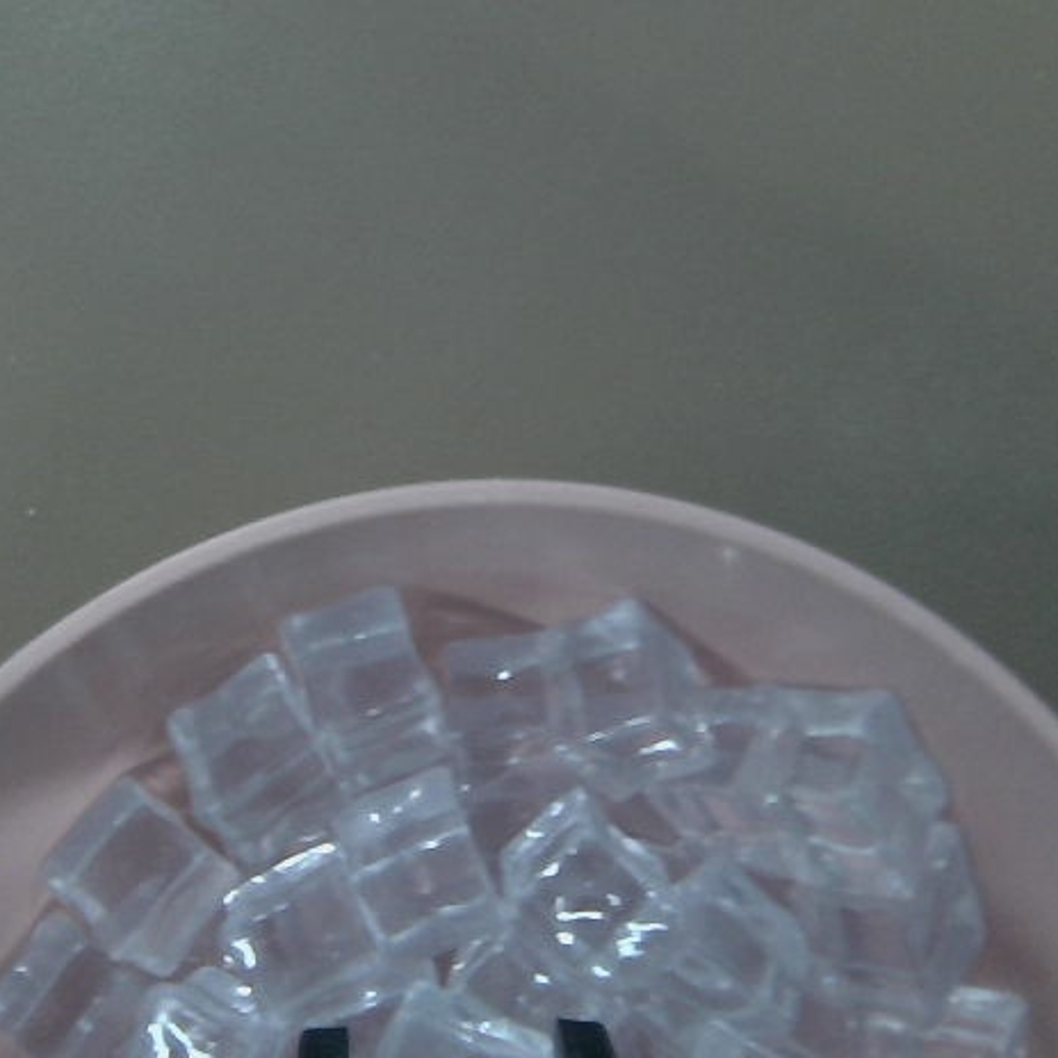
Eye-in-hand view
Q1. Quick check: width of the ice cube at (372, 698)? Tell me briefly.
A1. Looks like 0.9 inches.

